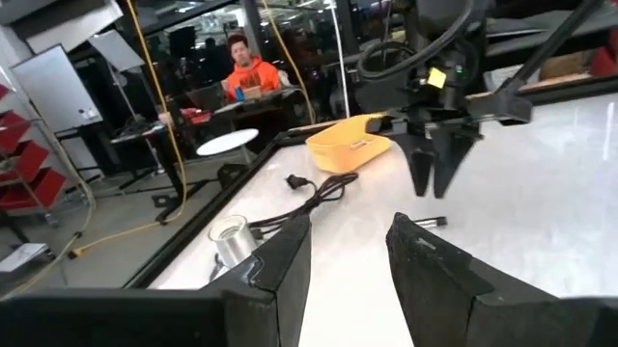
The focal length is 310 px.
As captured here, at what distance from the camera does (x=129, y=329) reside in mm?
35

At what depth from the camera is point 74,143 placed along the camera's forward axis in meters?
4.180

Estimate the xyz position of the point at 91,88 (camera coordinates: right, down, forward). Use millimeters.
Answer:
(-2499, -1012, 3512)

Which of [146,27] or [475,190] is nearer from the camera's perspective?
[475,190]

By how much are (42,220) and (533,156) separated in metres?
5.479

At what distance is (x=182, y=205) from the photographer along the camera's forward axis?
3.287 meters

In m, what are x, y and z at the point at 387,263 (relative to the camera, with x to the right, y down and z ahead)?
(0.079, 0.089, 0.322)

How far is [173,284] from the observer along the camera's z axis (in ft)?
1.295

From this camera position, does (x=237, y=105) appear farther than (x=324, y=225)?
Yes

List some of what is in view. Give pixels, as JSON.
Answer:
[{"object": "battery", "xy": [432, 224]}]

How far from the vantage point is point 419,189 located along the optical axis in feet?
1.170

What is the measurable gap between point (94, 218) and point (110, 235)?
0.847 metres

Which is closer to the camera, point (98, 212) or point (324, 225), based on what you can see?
point (324, 225)

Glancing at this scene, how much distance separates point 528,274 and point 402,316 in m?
0.114

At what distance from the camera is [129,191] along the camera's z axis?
4.158 meters

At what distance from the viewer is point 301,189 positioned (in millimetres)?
545

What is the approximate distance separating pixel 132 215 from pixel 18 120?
5.636 feet

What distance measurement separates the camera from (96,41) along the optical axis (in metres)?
3.243
